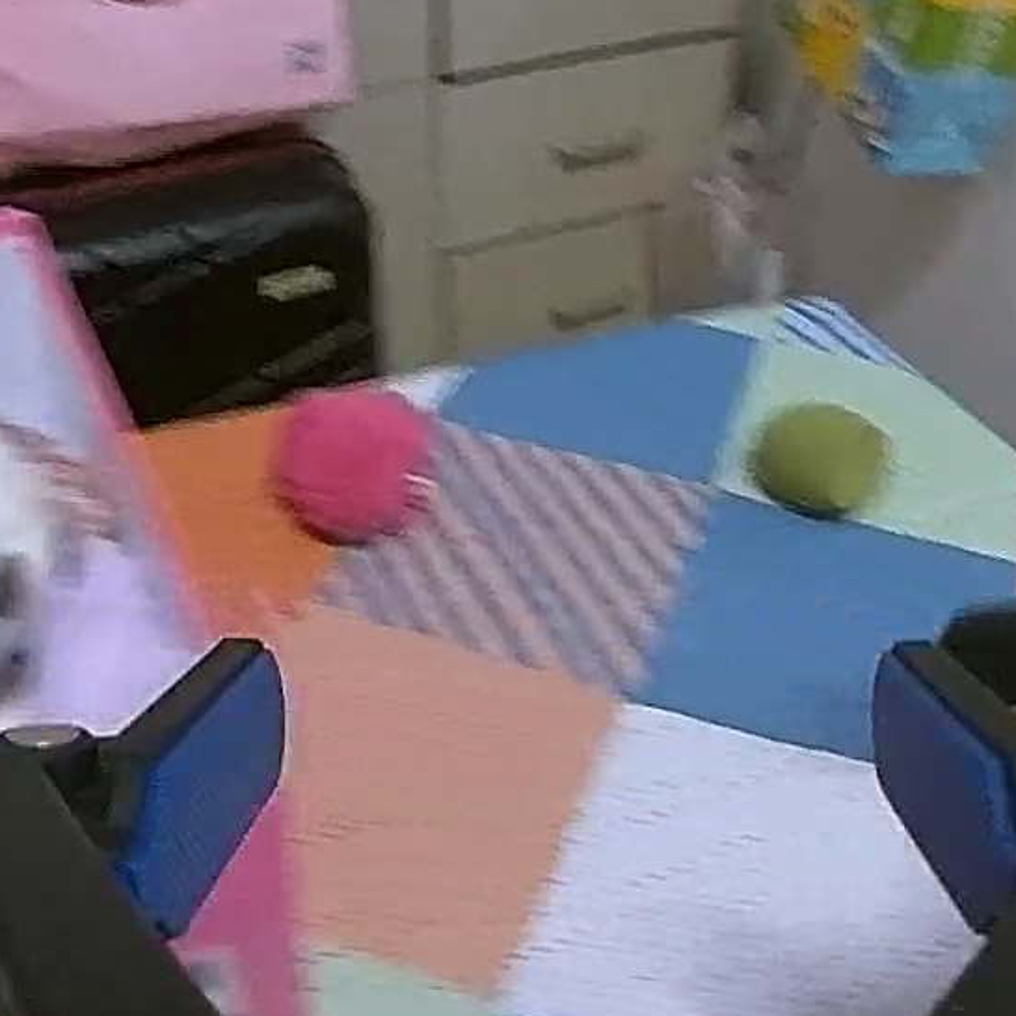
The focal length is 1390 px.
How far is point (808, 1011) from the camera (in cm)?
33.5
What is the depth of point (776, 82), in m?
1.427
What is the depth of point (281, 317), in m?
1.050
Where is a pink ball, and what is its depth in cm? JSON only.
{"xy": [352, 466], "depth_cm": 49.0}
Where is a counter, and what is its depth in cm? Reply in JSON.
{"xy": [549, 778], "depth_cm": 40.7}
